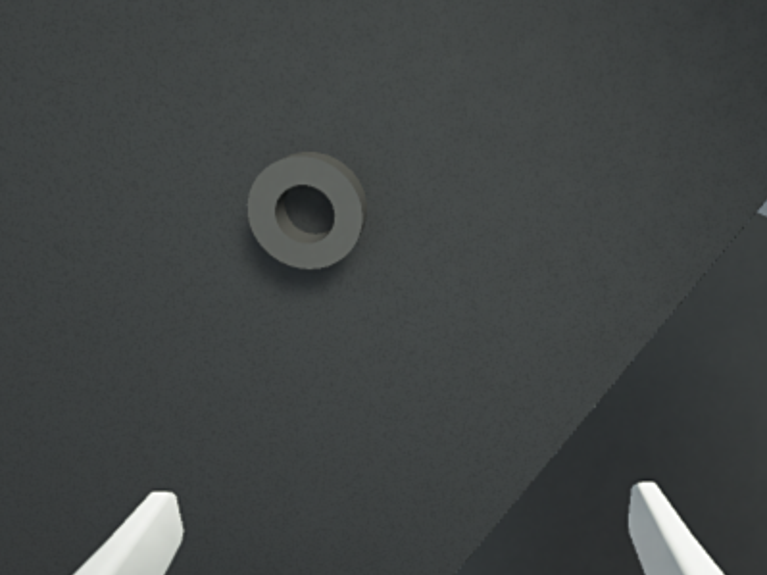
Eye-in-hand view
**Question:** For the fingertips to meet point (x=606, y=70), what sideways, vertical and forward/back shift is required? Answer in a sentence.
**Answer:** From the current fingertip position, point (x=606, y=70) is reached by moving 9.2 cm to the right, 8.8 cm up and 21.7 cm forward.

**Question:** Aligning with the roll of tape at (x=283, y=229). Lateral correction? Vertical correction? Answer in a sentence.
**Answer:** Getting the TCP in line with the roll of tape at (x=283, y=229) takes 7.9 cm to the left and 0.6 cm up.

**Question:** Tell me whether the jaws would still fall short of the roll of tape at (x=283, y=229) once pushed 10 cm along their axis. (yes/no)
**Answer:** yes

**Question:** What planar nudge makes the fingers point straight at point (x=554, y=222)? Answer in a sentence.
**Answer:** In the plane normal to the approach direction, the tool must move to align with point (x=554, y=222) by 7.1 cm to the right and 0.7 cm up.

**Question:** In the approach direction, what's the distance between the fingertips and point (x=554, y=222)? Answer in a sentence.
**Answer:** To be level with point (x=554, y=222), the gripper must still advance 21.7 cm.

